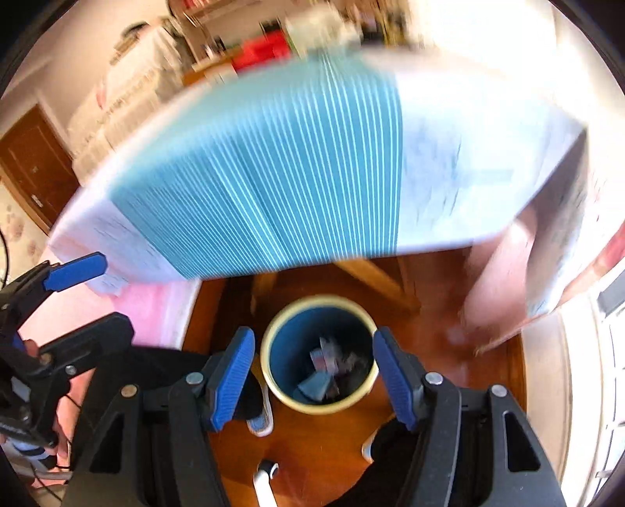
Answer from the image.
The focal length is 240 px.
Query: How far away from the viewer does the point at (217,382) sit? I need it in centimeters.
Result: 7.7 centimeters
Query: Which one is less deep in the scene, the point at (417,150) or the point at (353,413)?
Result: The point at (417,150)
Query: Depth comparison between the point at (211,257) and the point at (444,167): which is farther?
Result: The point at (211,257)
